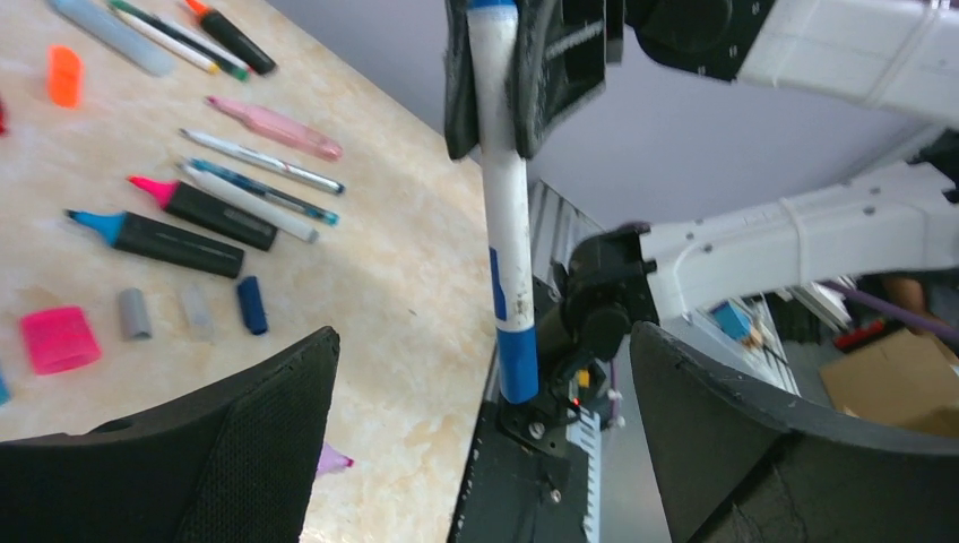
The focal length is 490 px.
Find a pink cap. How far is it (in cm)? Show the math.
Position in the image: (54, 328)
Opposite edges: (50, 309), (70, 368)
Size in the image = √((70 - 50)² + (368 - 309)²) = 62 px
True size ≈ 3.3 cm
Distance from the camera = focal length × true size / size in the image = 490 × 3.3 / 62 = 26.1 cm
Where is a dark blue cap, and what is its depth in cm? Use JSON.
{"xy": [248, 289], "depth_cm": 33.0}
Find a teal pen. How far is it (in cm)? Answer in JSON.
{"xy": [238, 180], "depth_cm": 38.0}
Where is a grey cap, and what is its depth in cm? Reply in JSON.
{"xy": [135, 317], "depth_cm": 27.7}
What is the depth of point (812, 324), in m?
1.358
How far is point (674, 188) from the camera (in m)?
0.685
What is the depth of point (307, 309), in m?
0.361
